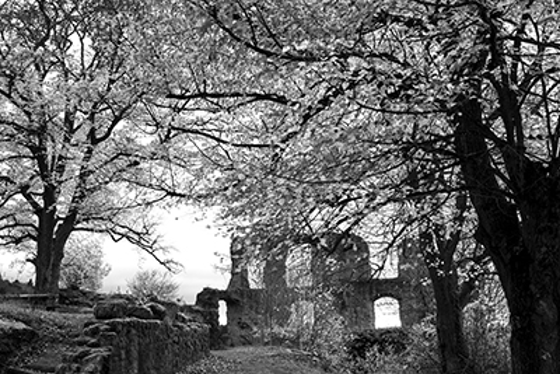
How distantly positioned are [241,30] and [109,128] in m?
11.4

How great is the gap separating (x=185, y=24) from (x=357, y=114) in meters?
2.84

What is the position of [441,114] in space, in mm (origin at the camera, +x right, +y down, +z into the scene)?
(1818, -821, 7550)

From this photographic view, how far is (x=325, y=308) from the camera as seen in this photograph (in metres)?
21.2

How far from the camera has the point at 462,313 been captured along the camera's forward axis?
14971 mm

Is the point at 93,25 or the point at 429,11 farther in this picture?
the point at 93,25

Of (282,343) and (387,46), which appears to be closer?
(387,46)

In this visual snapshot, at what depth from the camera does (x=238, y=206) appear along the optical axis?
932 centimetres

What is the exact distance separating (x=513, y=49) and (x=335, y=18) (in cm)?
188

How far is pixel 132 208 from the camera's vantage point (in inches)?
795

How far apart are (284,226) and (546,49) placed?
13.7 ft

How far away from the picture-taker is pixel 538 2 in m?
6.20

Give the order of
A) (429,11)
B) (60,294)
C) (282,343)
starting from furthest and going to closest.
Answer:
(282,343) > (60,294) > (429,11)

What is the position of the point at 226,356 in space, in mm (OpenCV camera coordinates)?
(-1354, 4228, 16328)

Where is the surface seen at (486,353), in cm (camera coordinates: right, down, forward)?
(441, 357, 1435)

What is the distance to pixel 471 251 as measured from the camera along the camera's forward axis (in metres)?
14.3

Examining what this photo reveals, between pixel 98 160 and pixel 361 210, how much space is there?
381 inches

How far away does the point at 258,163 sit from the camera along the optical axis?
29.8 ft

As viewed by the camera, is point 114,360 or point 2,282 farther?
point 2,282

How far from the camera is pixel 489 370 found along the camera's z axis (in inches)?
558

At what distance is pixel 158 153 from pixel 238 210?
6.67 m

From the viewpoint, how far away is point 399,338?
793 inches

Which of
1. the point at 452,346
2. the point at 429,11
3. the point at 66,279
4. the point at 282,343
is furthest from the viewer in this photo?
the point at 66,279
